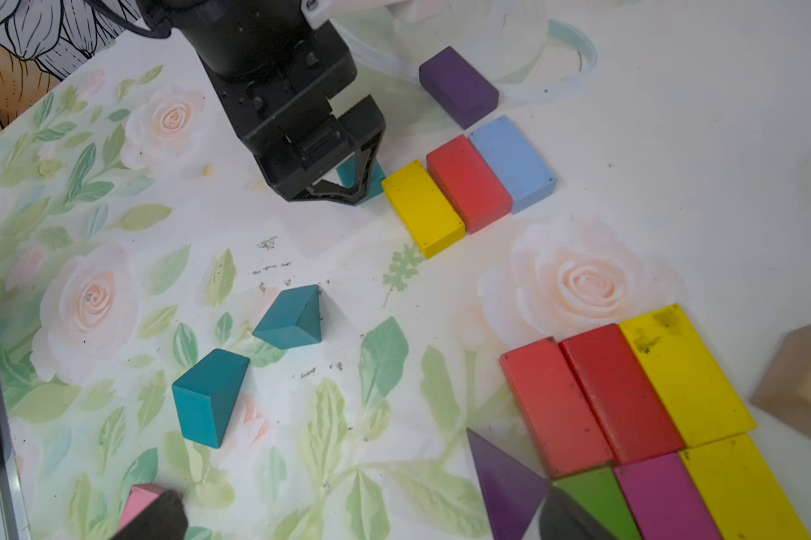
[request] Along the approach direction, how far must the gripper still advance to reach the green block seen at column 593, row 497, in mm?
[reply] Looking down the gripper's axis, the fingertips are behind the green block seen at column 593, row 497 by 53 mm.
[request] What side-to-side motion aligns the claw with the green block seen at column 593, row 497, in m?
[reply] Compared with the fingertips, the green block seen at column 593, row 497 sits off to the side by 0.107 m right.
